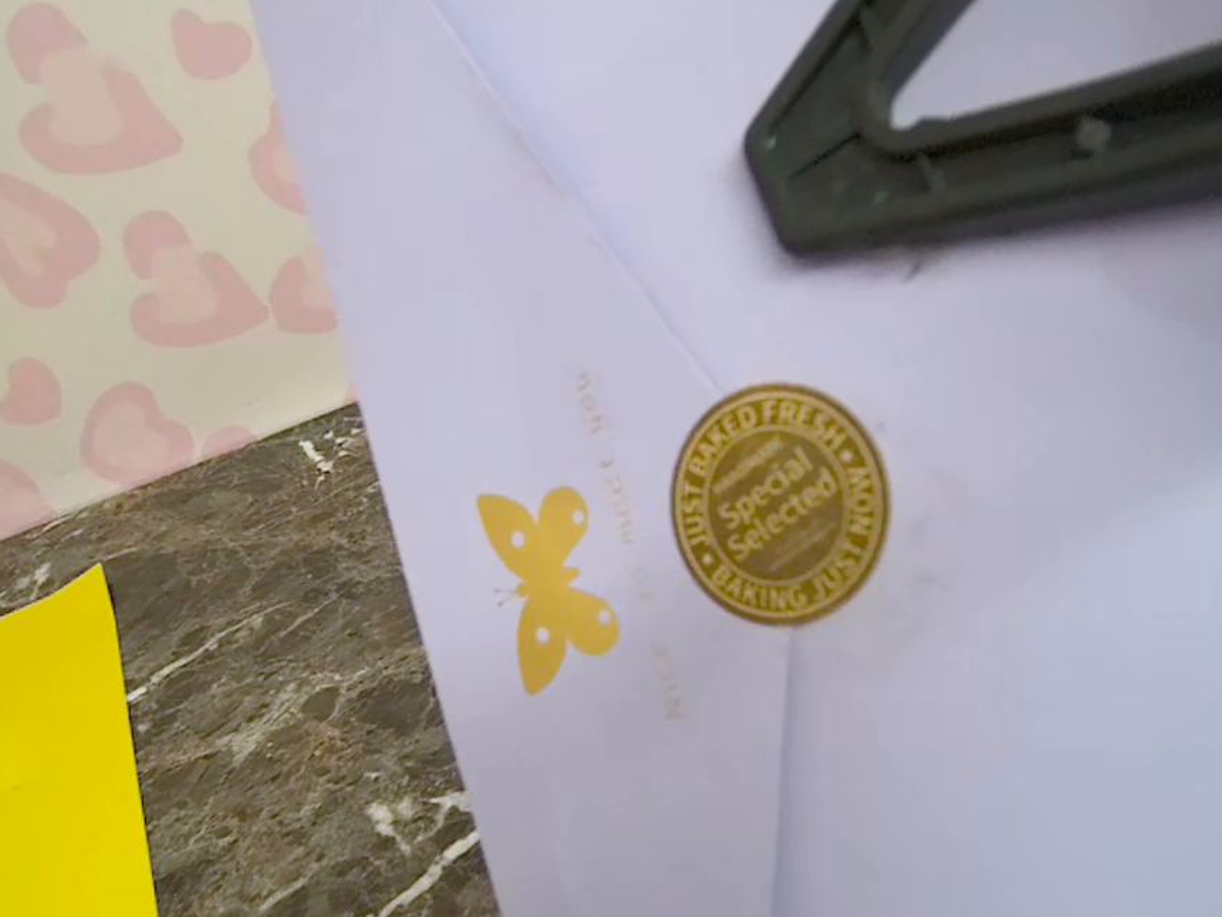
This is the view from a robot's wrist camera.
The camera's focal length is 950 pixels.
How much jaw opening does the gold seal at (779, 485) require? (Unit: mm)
25 mm

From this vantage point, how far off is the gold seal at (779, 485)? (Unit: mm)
107 mm

